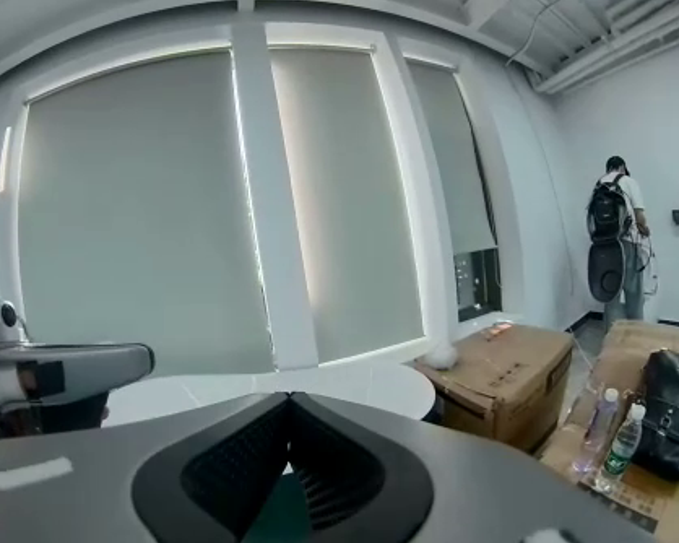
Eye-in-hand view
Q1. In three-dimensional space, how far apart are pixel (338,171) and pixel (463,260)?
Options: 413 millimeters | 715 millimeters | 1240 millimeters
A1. 1240 millimeters

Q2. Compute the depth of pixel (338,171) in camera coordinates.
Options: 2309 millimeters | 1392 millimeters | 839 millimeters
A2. 1392 millimeters

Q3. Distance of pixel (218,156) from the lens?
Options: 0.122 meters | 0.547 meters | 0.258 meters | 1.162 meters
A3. 1.162 meters

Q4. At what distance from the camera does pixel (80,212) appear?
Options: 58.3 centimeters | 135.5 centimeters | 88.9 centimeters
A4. 88.9 centimeters

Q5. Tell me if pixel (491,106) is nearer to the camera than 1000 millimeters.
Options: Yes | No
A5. No

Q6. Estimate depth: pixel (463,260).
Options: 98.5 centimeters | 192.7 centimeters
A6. 192.7 centimeters

